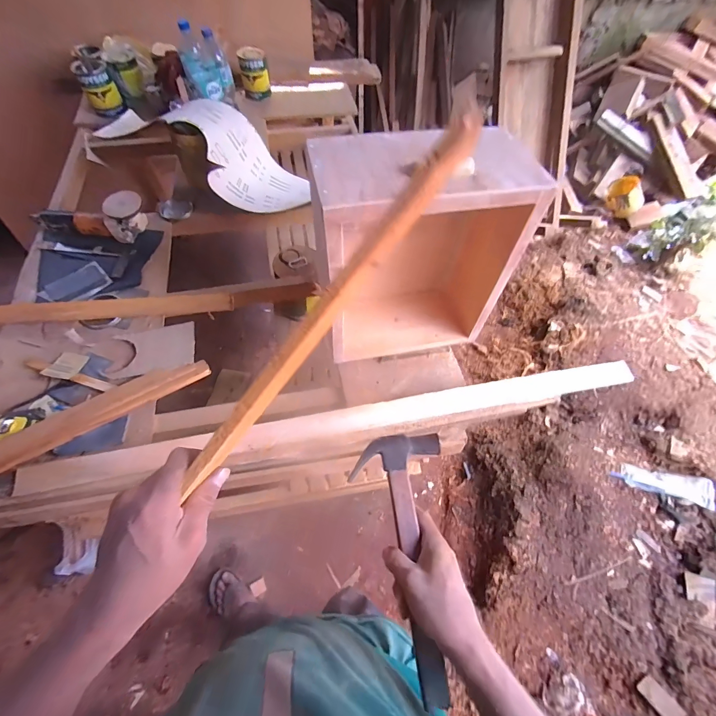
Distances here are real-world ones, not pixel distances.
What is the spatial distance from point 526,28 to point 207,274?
7.045ft

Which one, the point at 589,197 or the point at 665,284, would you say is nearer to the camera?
the point at 665,284

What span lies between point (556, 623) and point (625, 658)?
17.5cm

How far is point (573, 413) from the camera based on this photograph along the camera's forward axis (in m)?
1.357

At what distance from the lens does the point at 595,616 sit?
0.995m

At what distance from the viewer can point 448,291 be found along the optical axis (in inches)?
29.84

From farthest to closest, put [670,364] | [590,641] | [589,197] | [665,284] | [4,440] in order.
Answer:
[589,197]
[665,284]
[670,364]
[590,641]
[4,440]

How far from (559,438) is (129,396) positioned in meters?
1.377

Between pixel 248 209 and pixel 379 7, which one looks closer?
pixel 248 209

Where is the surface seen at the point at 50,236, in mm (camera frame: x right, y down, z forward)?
(-840, -332, 920)

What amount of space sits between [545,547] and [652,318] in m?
1.196

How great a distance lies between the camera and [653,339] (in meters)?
1.483

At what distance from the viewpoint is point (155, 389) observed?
68.9 centimetres

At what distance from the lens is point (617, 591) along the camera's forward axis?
40.23 inches

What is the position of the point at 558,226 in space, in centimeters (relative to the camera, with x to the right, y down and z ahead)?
(110.2, -71.9, 185.0)

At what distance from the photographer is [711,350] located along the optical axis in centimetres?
148.4

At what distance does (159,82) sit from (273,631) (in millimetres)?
1599

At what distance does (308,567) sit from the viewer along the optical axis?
1224 mm

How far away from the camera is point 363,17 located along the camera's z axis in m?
1.864

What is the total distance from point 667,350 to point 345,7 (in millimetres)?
2403

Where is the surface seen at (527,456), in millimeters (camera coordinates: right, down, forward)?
(649, 378, 1294)

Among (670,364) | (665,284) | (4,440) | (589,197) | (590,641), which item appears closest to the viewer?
(4,440)

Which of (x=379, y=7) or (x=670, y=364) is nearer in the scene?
(x=670, y=364)
